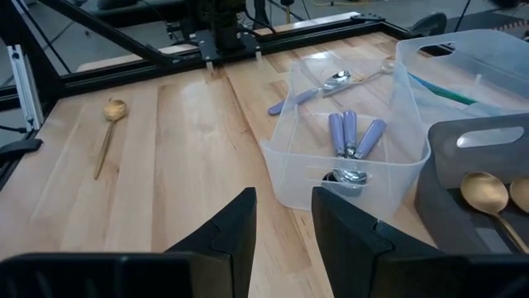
If you subtract the horizontal image position of the gold spoon @ <483, 190> from that of the handle @ <375, 129>, measured from the left edge, is the result positive?
(A) yes
(B) no
B
Camera's view: is rightward or leftward the way to push the gold spoon @ <483, 190> so it ends up touching the handle @ <375, 129>?
(A) rightward
(B) leftward
B
